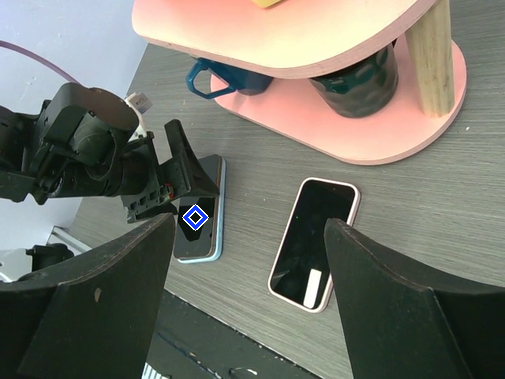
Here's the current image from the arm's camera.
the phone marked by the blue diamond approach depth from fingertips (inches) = 7.3
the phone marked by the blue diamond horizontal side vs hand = left
